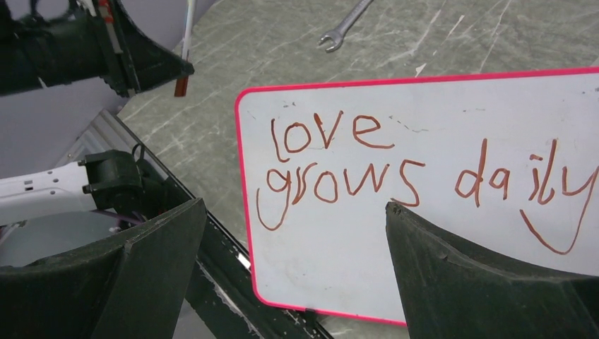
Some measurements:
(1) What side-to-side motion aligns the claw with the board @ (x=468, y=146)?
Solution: Right by 17.3 cm
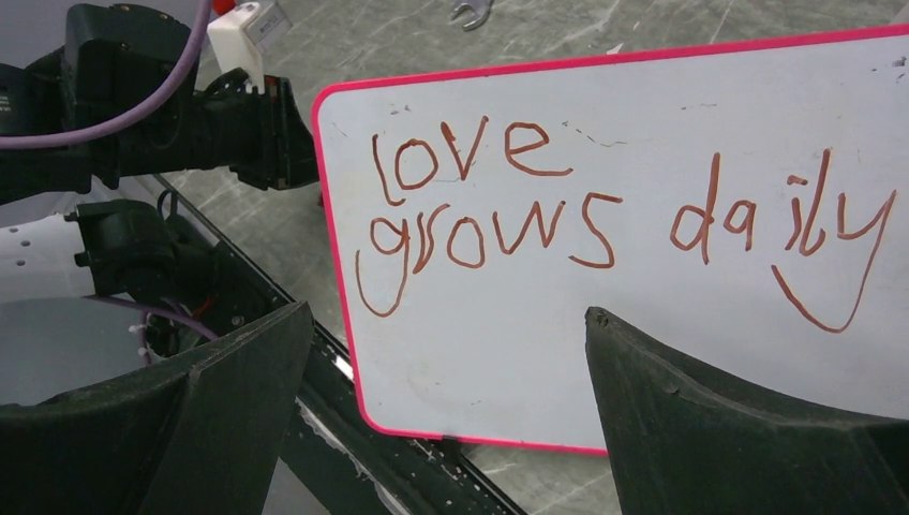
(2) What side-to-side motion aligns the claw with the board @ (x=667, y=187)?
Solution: Right by 13.8 cm
